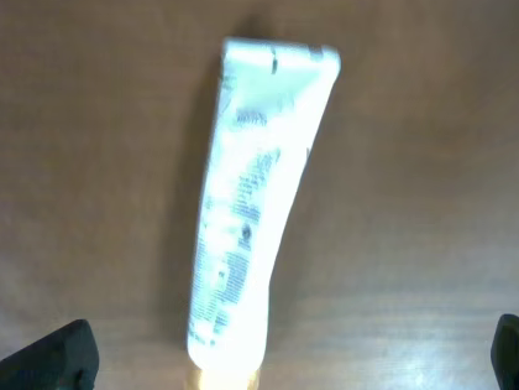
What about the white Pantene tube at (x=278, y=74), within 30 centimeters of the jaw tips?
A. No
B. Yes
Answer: B.
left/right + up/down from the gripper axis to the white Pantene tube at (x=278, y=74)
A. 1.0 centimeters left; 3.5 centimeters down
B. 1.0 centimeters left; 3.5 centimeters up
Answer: B.
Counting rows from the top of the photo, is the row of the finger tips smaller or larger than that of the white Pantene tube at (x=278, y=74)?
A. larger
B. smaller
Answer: A.
